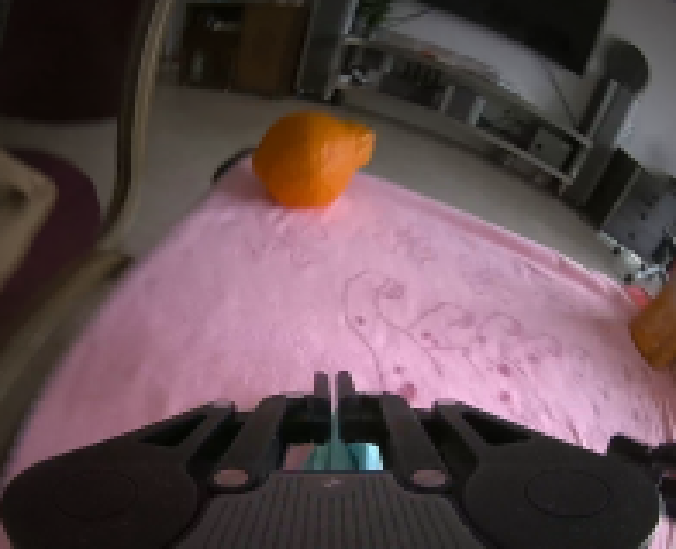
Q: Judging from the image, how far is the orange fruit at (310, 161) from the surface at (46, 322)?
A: approx. 9.9 inches
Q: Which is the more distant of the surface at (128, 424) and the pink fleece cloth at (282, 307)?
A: the pink fleece cloth at (282, 307)
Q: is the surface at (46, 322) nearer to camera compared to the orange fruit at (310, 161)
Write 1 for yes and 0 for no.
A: 1
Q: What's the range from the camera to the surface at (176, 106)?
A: approx. 58.6 inches
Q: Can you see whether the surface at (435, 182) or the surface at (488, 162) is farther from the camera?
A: the surface at (488, 162)
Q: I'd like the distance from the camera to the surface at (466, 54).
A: approx. 66.6 inches
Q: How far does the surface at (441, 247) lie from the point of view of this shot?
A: approx. 14.0 inches
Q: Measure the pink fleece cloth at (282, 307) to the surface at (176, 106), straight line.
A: approx. 69.1 inches
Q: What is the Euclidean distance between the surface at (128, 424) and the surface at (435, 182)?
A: approx. 61.2 inches
